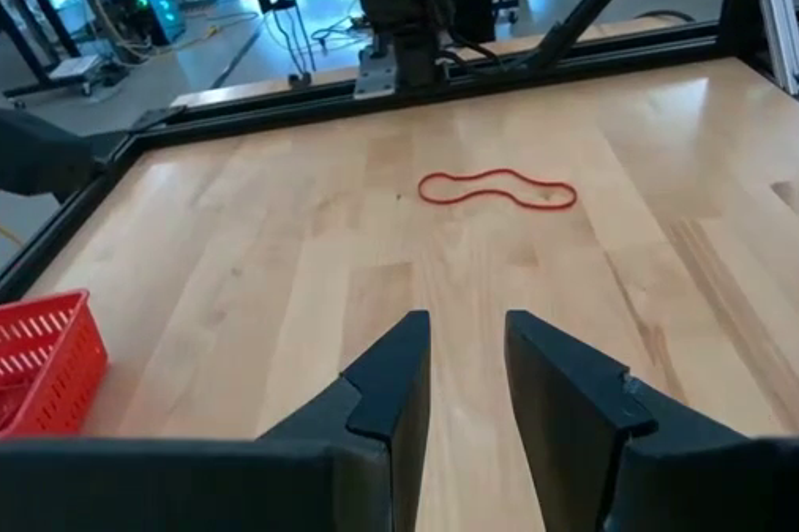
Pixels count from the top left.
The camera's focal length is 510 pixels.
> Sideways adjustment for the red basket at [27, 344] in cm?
left by 28.2 cm
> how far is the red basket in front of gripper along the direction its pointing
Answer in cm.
approx. 20.7 cm
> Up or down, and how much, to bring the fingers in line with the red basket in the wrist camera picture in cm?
down by 12.2 cm
